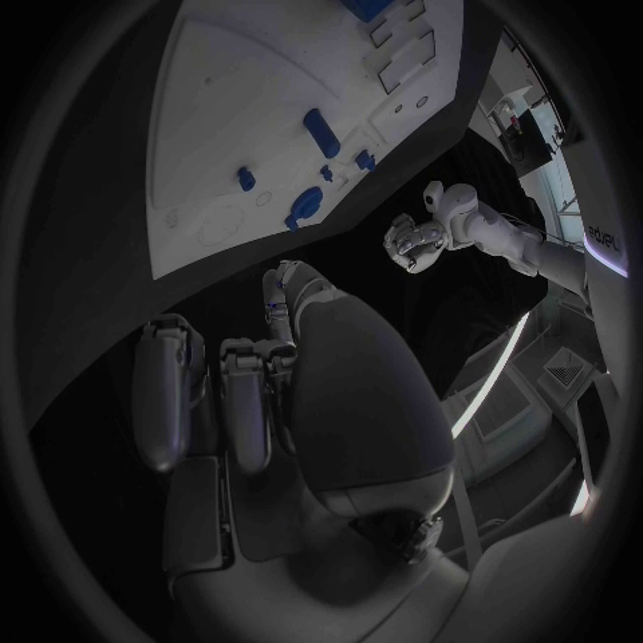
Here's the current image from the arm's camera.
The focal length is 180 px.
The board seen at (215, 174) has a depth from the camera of 0.111 m.
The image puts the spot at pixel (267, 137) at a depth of 0.113 m.
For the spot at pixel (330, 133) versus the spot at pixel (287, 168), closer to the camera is the spot at pixel (330, 133).
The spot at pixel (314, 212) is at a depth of 0.297 m.
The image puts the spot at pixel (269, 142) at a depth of 0.120 m.
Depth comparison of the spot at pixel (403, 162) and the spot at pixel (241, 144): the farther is the spot at pixel (403, 162).
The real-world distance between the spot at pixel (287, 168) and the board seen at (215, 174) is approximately 0.087 m.
